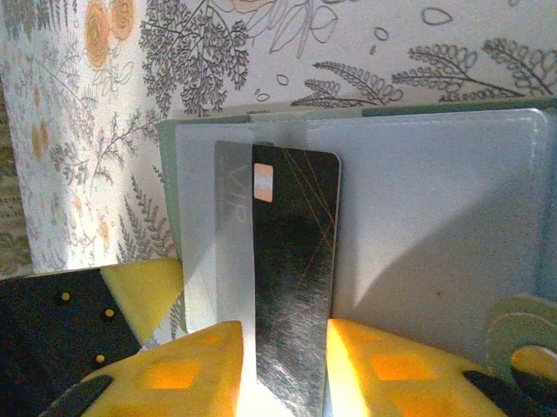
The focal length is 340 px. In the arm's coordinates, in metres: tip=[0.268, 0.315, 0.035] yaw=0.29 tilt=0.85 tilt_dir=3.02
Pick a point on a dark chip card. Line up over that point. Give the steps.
Dark chip card: pixel (291, 287)
Going straight down, the gripper lands at: (305, 327)
Gap right in the picture: about -0.005 m
Gap up in the picture: about 0.011 m
Picture right, in the arm's axes = (cos(yaw), sin(yaw)) = (cos(0.29), sin(0.29)) = (0.958, 0.286)
Picture up, in the arm's axes = (-sin(yaw), cos(yaw)) = (-0.286, 0.958)
Move = gap right * picture right + gap up * picture up = -0.005 * (0.958, 0.286) + 0.011 * (-0.286, 0.958) = (-0.008, 0.009) m
Goal = tip + move = (0.268, 0.315) + (-0.008, 0.009) = (0.260, 0.324) m
Length of the move = sqrt((-0.008)^2 + 0.009^2) = 0.012 m
Already lined up (within 0.02 m)? 0.012 < 0.02, so yes
